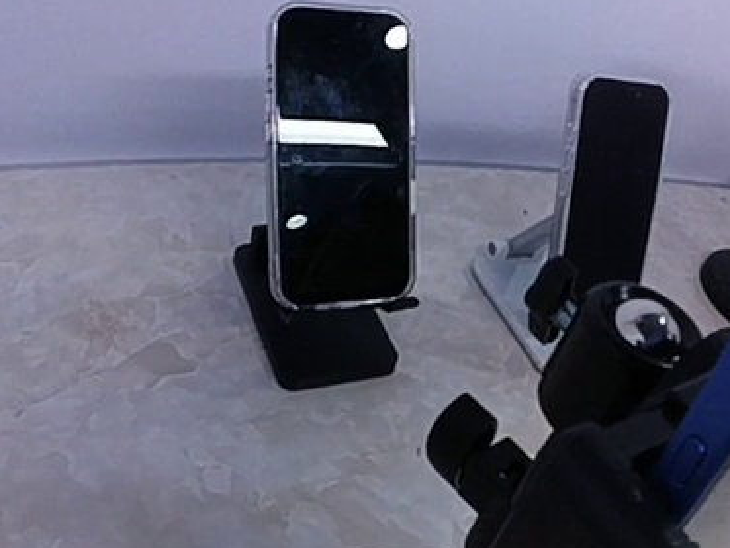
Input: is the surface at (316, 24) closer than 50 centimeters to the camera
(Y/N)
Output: Y
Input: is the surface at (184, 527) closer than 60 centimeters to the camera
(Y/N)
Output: Y
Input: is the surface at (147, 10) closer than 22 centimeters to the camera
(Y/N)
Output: N
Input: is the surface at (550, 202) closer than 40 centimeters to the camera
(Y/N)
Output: N
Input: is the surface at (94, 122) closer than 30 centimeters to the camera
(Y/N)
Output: N
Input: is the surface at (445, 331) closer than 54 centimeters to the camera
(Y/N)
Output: Y
